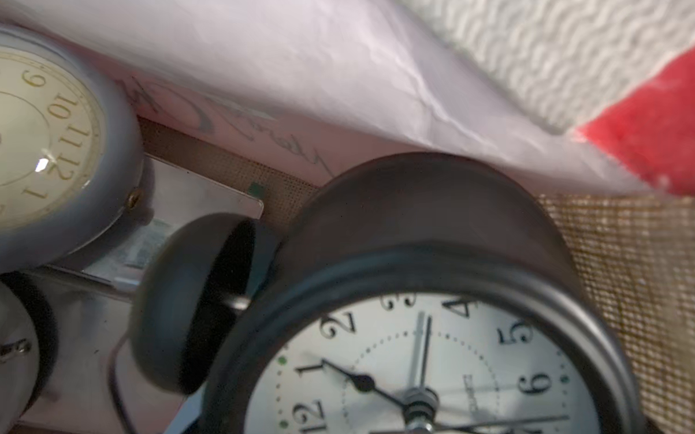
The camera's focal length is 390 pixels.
Estimate how far from the lens the surface at 214,66 is.
The depth is 3.3 in.

Straight-line distance, the surface at 121,178 to the surface at 691,175?
About 7.8 in, straight-line.

In this image, which is closer: the surface at 691,175 or the surface at 121,178?
the surface at 691,175

From this vantage point, how far off is the surface at 531,129?
About 2.7 in.

What is the true 3D distance from the surface at 531,129 to the surface at 472,378?
Best guess: 1.8 in.

How far does the camera sit from the surface at 658,96?
2.0 in or so.

Say whether the surface at 472,378 is located less than 7.3 in from the camera that shot this. Write 1 for yes and 0 for no.
1

